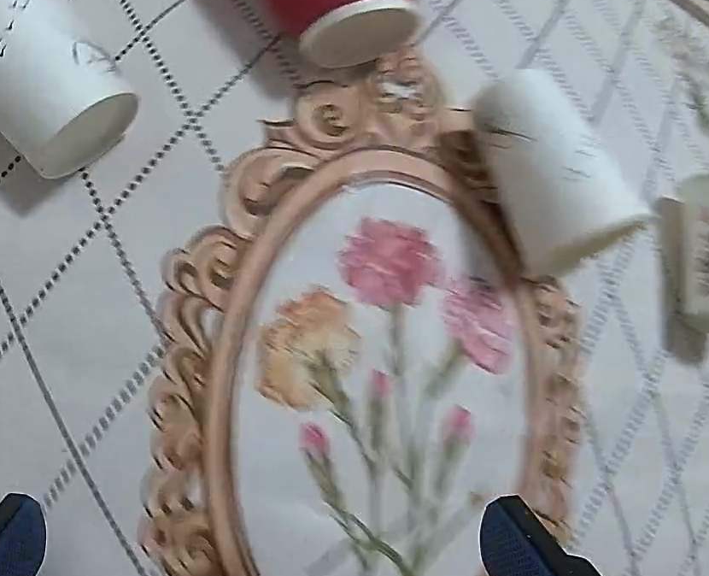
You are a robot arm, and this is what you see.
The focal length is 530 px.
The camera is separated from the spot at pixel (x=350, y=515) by 21.7 cm.
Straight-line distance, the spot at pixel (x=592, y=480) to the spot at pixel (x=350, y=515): 14.1 cm.
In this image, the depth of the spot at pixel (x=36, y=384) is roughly 19.2 cm.
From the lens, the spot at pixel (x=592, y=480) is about 25.7 cm away.
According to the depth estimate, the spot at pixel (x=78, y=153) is 20.2 cm from the camera.
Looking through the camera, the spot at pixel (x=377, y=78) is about 27.0 cm away.
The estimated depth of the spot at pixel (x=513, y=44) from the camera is 30.8 cm.
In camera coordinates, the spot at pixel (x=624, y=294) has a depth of 28.9 cm.
